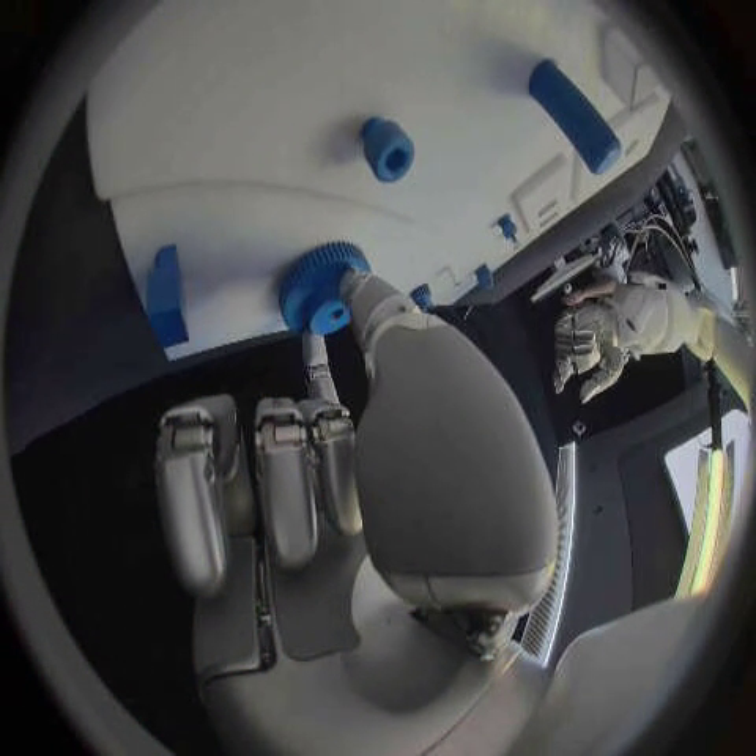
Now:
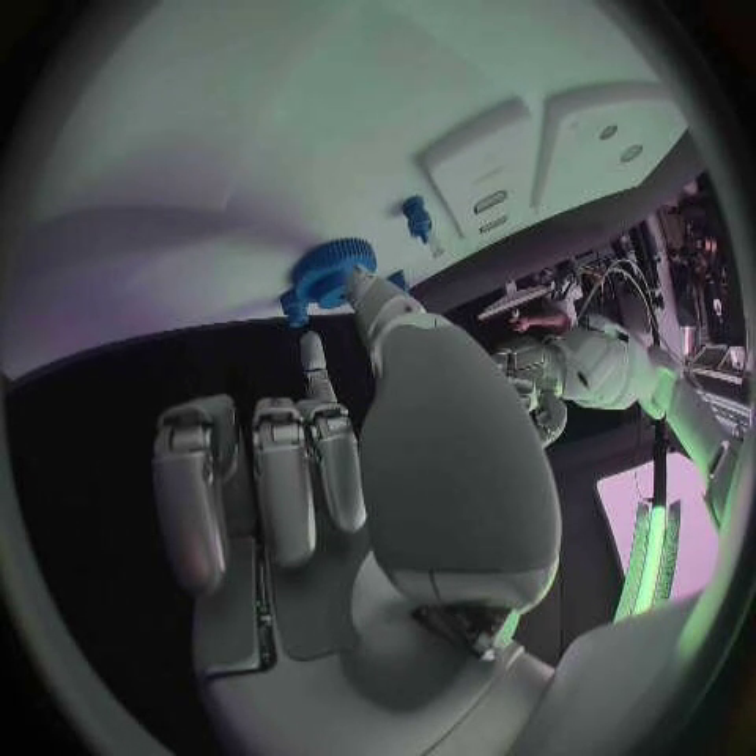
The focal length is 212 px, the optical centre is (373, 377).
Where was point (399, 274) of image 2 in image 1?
[484, 267]
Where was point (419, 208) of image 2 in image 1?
[509, 221]
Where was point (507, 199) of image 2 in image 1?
[557, 203]
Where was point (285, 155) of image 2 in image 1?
[463, 202]
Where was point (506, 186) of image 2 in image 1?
[556, 196]
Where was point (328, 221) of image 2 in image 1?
[462, 235]
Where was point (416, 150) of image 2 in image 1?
[511, 192]
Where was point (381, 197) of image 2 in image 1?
[490, 218]
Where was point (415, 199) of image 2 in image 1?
[505, 216]
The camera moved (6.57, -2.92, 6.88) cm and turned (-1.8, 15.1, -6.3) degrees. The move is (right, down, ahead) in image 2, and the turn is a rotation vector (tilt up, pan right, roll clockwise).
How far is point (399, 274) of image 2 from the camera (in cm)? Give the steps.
Match in image 1: (484, 267)
Lens distortion: too large to triangulate
Depth ≈ 19.9 cm
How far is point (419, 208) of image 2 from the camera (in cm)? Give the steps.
Match in image 1: (509, 221)
Lens distortion: too large to triangulate
Depth ≈ 10.3 cm
